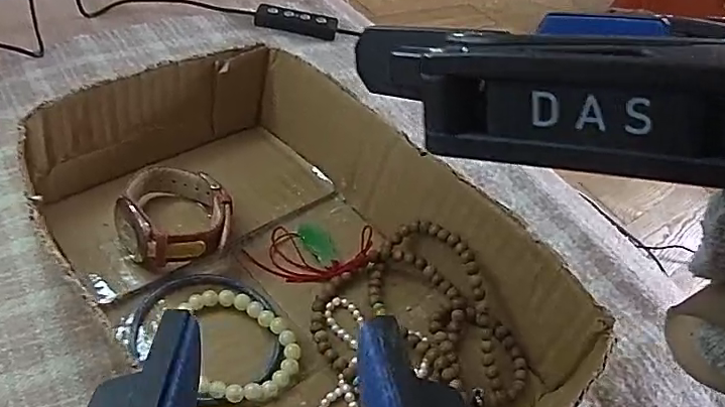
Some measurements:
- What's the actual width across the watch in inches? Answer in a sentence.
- I'd put it at 2 inches.
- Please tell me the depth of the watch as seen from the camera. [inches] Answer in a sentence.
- That's 11 inches.
